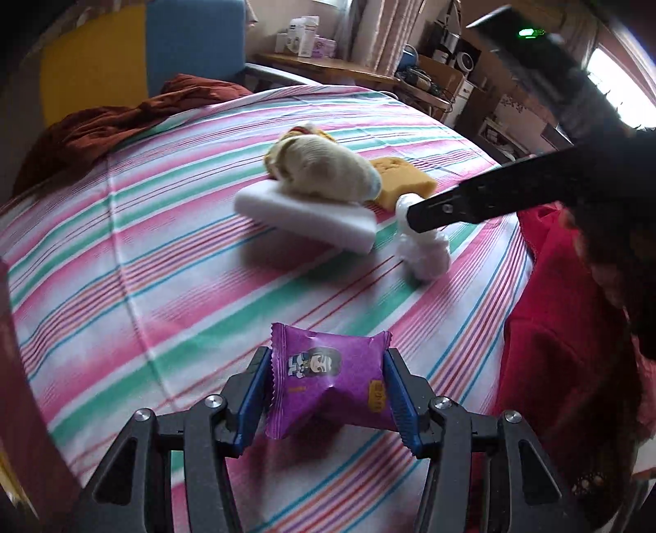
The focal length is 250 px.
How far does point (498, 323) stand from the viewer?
17.6 centimetres

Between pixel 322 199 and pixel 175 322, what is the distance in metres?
0.125

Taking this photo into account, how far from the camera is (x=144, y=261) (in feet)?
0.465

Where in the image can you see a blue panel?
[197, 41]

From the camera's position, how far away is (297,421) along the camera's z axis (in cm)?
9.2

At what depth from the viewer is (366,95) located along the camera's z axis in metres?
0.499

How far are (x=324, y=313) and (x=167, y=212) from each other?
5.96 inches

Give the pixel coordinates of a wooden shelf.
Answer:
[328, 66]

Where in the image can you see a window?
(615, 78)

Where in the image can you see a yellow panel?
(94,62)

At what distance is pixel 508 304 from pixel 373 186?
16.4cm

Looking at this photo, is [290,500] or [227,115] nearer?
[290,500]

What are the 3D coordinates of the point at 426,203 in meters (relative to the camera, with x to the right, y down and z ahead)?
(0.060, -0.050, 0.136)

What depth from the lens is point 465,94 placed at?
56.26 inches

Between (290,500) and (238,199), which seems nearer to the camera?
(290,500)

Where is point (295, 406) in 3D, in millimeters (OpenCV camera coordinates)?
(-13, 49, 95)

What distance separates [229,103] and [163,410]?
0.422 metres

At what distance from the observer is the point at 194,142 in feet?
0.785

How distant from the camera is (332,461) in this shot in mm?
103

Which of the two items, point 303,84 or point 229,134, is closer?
point 229,134

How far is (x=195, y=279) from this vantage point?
14.5cm
